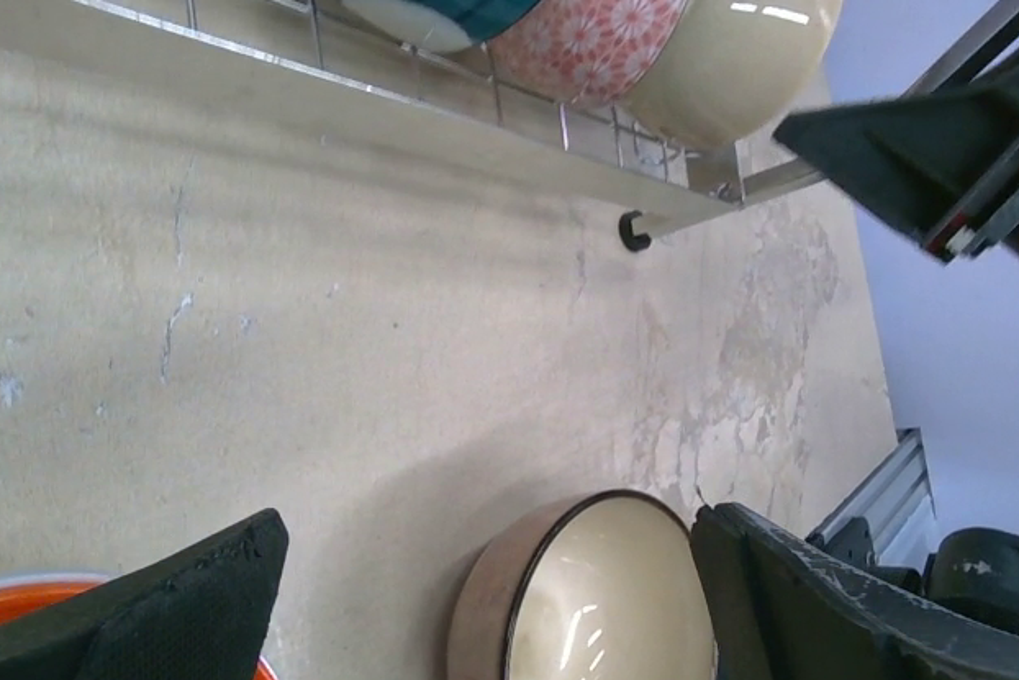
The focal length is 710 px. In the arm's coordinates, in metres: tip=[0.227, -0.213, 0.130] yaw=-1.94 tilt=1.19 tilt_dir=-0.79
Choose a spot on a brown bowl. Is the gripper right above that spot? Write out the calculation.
Brown bowl: at (598, 639)
Where the gripper would land: (248, 522)
Offset right in the image ≈ 0.159 m
Offset up in the image ≈ -0.052 m
Image right, in the arm's axes = (cos(yaw), sin(yaw)) = (cos(-1.94), sin(-1.94)) = (-0.361, -0.933)
Image up, in the arm's axes = (-sin(yaw), cos(yaw)) = (0.933, -0.361)
Move = offset right × image right + offset up × image up = 0.159 × (-0.361, -0.933) + (-0.052) × (0.933, -0.361) = (-0.106, -0.130) m
New position = tip + move = (0.227, -0.213) + (-0.106, -0.130) = (0.121, -0.343) m
Length of the move = √((-0.106)² + (-0.130)²) = 0.168 m
Lined up (within 0.02 m)? 0.168 ≥ 0.02, so no
